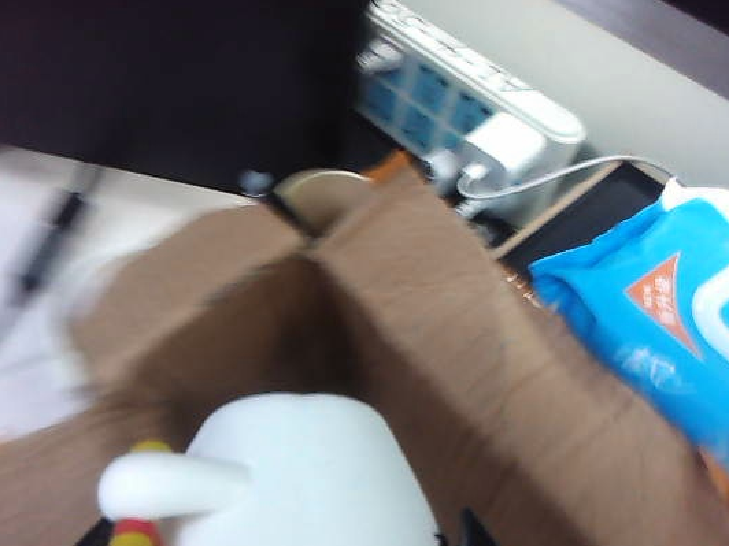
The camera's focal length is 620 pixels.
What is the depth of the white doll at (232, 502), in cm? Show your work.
Actual span ≈ 4.6 cm
Endpoints: (99, 502), (426, 502)
Span in the image = 426 - 99 = 327 px
Distance = focal length · actual span / span in the image = 620 · 4.6 / 327 = 8.7 cm
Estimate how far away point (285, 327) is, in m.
0.279
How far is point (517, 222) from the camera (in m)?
0.467
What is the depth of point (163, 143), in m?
0.396
